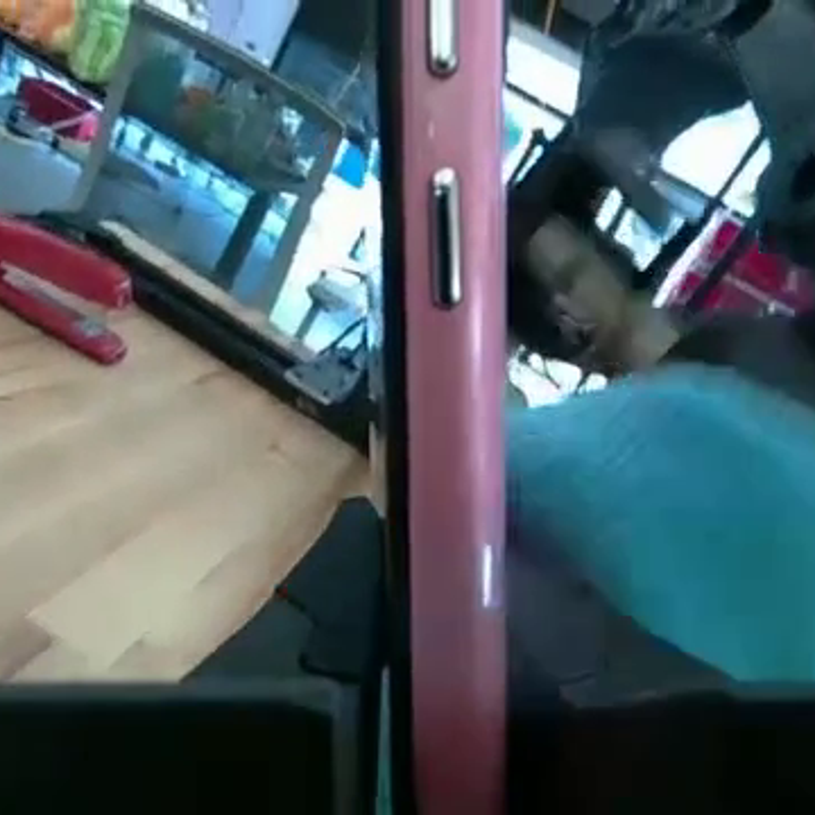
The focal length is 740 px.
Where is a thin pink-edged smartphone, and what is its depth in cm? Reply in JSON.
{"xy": [440, 59], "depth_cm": 6.1}
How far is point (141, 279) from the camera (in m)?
0.709
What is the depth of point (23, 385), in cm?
47.4
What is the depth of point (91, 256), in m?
0.549
